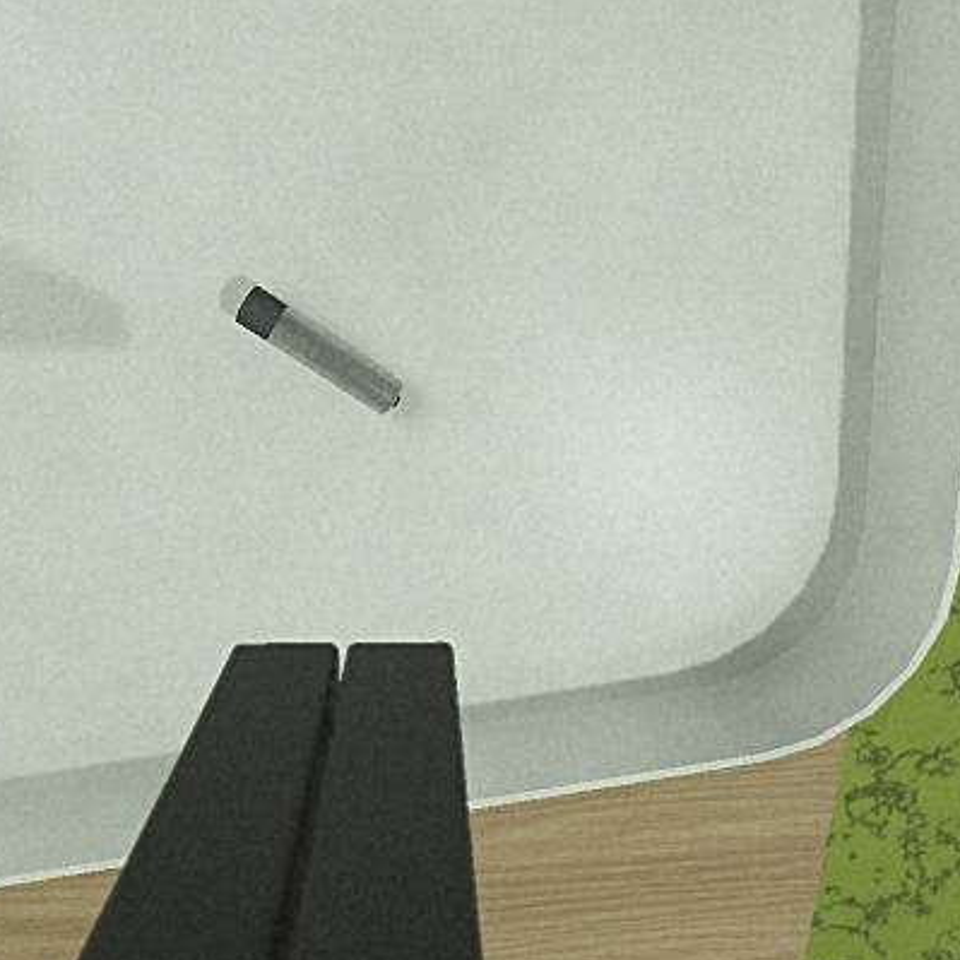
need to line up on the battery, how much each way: 1.5cm to the left and 3.2cm up
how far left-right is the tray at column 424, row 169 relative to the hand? 1.2cm to the right
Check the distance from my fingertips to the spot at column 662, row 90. 16.0cm
